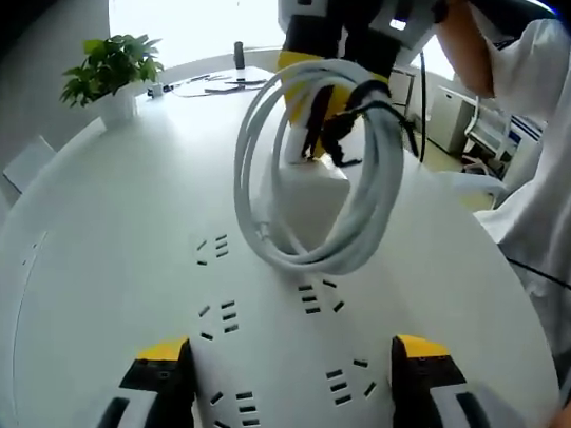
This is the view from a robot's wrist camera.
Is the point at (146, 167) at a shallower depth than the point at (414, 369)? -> No.
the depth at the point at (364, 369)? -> Along the camera's viewing axis, the point at (364, 369) is 3.2 inches out.
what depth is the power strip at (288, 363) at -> The power strip at (288, 363) lies at roughly 3.2 inches from the camera.
